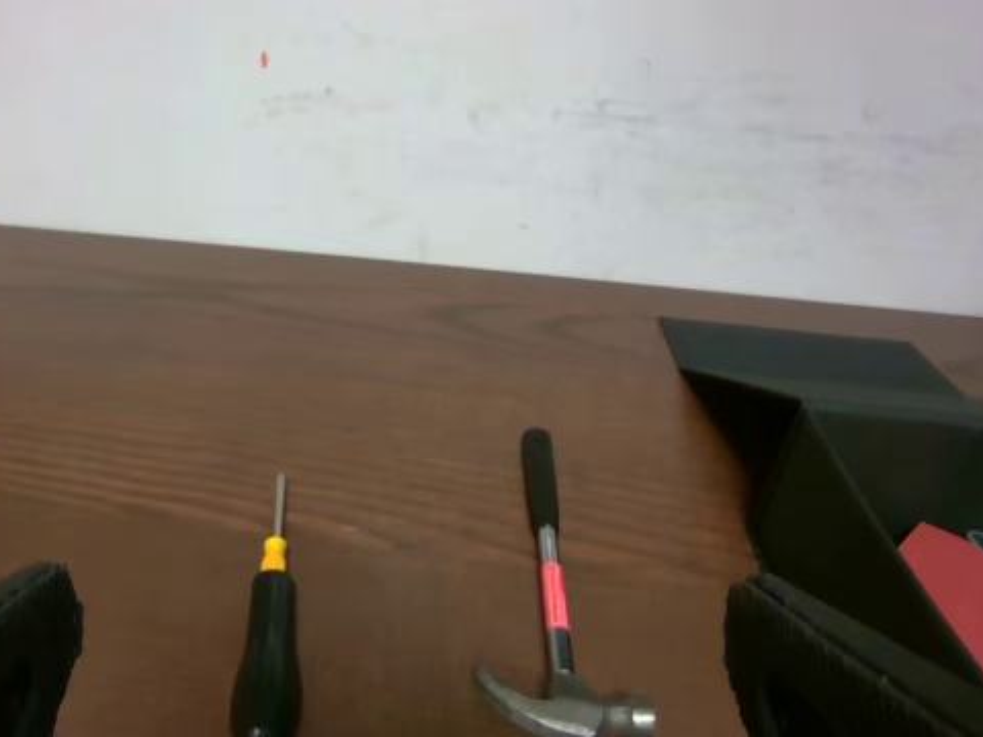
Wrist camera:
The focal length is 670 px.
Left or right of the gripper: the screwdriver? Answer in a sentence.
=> The side of the gripper that the screwdriver is on is the left.
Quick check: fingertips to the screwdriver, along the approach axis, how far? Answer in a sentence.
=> Along the tool axis, the screwdriver sits beyond the tool tip by 3.8 in.
